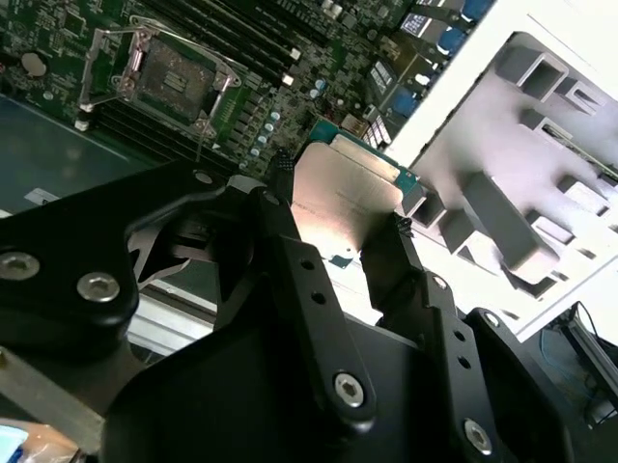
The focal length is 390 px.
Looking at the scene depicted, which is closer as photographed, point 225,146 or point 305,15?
point 305,15

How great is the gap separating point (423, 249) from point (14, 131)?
0.42 metres

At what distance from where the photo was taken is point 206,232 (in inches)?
4.17

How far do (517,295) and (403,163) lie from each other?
364mm

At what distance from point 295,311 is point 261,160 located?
0.32m

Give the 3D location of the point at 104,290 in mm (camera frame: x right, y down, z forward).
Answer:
(-34, 10, 64)

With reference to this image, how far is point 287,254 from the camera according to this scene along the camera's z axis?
86 mm

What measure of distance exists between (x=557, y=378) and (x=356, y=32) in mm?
2071

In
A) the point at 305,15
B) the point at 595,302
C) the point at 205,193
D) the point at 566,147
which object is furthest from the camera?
the point at 595,302

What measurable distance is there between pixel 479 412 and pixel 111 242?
0.254ft

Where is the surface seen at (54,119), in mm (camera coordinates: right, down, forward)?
(-241, -106, 361)

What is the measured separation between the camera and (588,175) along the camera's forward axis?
387 mm

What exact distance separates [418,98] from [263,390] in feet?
0.67

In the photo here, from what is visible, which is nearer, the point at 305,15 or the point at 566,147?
the point at 305,15

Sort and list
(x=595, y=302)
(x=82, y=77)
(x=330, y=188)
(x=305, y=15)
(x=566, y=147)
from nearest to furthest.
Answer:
1. (x=330, y=188)
2. (x=305, y=15)
3. (x=82, y=77)
4. (x=566, y=147)
5. (x=595, y=302)

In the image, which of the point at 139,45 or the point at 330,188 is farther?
the point at 139,45

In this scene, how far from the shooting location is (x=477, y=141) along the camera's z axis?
375 mm

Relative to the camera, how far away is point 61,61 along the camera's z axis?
13.22 inches

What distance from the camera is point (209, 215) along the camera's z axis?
0.10 metres

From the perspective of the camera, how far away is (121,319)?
62mm

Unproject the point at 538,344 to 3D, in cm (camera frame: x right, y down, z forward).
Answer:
(102.4, 51.1, 168.1)

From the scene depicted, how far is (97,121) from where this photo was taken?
358 millimetres

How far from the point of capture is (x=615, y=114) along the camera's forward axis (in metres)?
0.35
